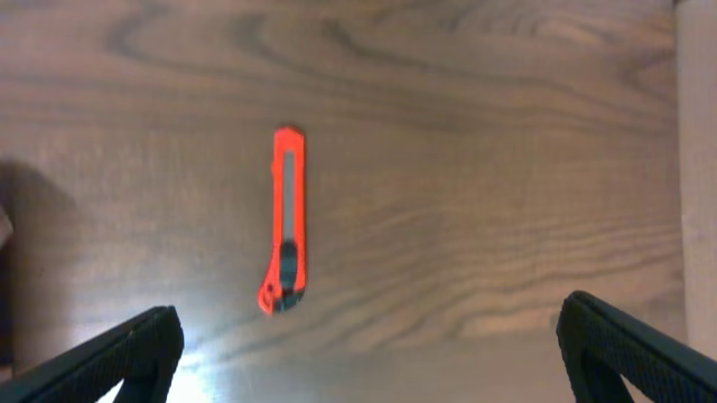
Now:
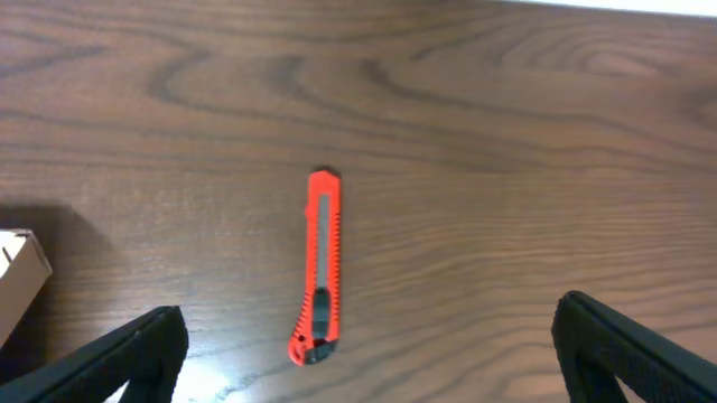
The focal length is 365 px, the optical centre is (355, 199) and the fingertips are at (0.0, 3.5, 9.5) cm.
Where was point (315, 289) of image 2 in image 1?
[282, 241]
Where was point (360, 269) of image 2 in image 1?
[324, 222]
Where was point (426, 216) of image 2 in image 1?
[387, 172]
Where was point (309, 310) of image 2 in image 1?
[277, 262]
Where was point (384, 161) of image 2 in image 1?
[347, 120]
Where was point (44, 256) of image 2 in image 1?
[4, 213]
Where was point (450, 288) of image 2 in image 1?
[411, 239]
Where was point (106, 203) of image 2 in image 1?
[67, 160]
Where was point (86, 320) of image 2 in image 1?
[54, 277]
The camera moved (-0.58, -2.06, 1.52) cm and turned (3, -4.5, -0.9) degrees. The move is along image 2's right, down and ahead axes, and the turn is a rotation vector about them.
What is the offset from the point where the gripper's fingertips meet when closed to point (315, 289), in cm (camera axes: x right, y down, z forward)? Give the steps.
Match in image 1: (282, 241)
Lens distortion: small
Without the rotation = (282, 241) rotated by (-3, 4.5, 0.9) degrees = (310, 259)
Shift in y = 259 - 289 = -30 px
Pixels from centre = 259 - 199 = 60 px
Depth = (focal length × move down - pixels from centre × move ahead) / shift = (365 × (-2.06) - 60 × 1.52) / (-30) = (-751.9 - 91.2) / (-30) = -843.1 / (-30) = 28.1 cm
Right of the camera = (x - centre x) × depth / focal length = (315 - 355) × 28.1 / 365 = -3.1 cm
Down from the camera = (y - centre y) × depth / focal length = (289 - 199) × 28.1 / 365 = 6.9 cm
Offset = (right, down, depth) - fingertips = (-3.1, 6.9, 28.1) - (0.0, 3.5, 9.5) = (-3.1, 3.4, 18.6) cm
If I closed now, would that point be between the fingertips? no
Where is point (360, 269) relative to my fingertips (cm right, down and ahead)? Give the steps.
Match in image 1: (324, 222)
Lens distortion: small
Without the rotation = (324, 222) rotated by (-3, 4.5, 0.9) degrees = (352, 241)
Shift in y = 241 - 269 = -28 px
Pixels from centre = 241 - 199 = 42 px
Depth = (focal length × move down - pixels from centre × move ahead) / shift = (365 × (-2.06) - 42 × 1.52) / (-28) = (-751.9 - 63.84) / (-28) = -815.74 / (-28) = 29.1 cm
Right of the camera = (x - centre x) × depth / focal length = (360 - 355) × 29.1 / 365 = 0.4 cm
Down from the camera = (y - centre y) × depth / focal length = (269 - 199) × 29.1 / 365 = 5.6 cm
Offset = (right, down, depth) - fingertips = (0.4, 5.6, 29.1) - (0.0, 3.5, 9.5) = (0.4, 2.1, 19.6) cm
If I closed now, would that point be between the fingertips? no
